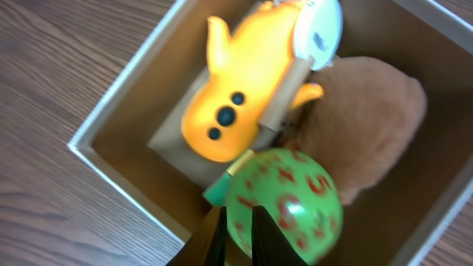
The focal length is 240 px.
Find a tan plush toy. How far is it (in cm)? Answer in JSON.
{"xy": [353, 129], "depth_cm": 14.1}
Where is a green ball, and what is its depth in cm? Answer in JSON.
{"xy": [281, 182], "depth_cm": 11.9}
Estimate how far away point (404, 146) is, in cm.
14.5
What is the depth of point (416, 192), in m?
0.15
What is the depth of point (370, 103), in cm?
14.2
